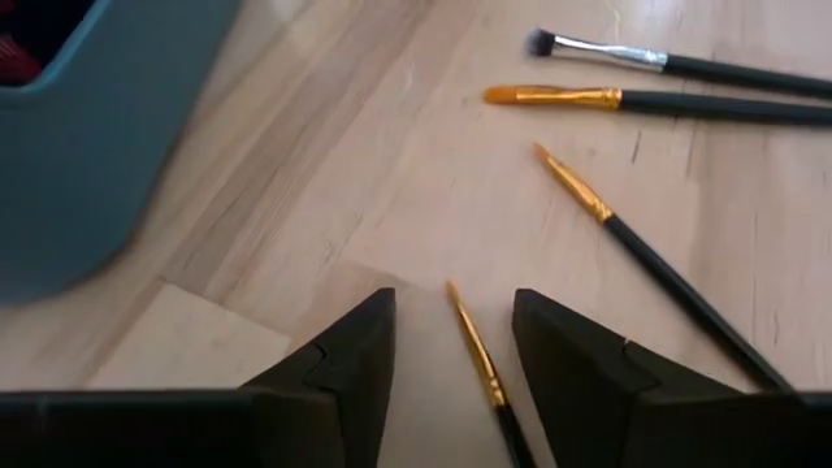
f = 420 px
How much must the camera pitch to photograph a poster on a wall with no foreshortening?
around 61°
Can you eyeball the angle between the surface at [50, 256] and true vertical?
around 9°
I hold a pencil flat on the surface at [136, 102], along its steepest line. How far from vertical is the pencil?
around 10°
